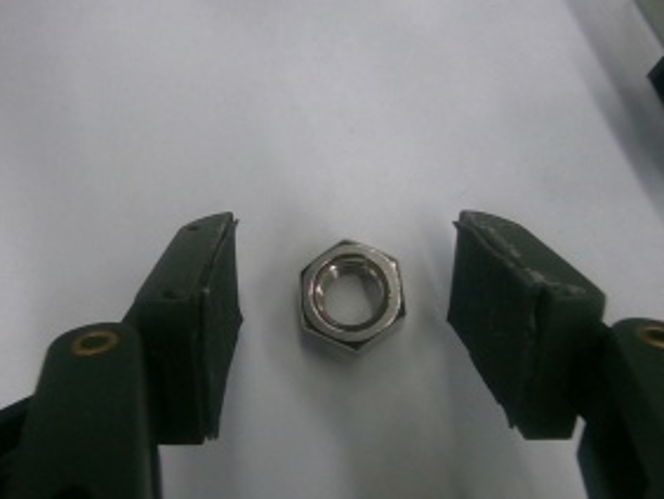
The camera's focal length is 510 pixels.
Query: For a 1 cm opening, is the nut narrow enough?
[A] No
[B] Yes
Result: A
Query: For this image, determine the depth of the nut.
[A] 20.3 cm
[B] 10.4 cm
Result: B
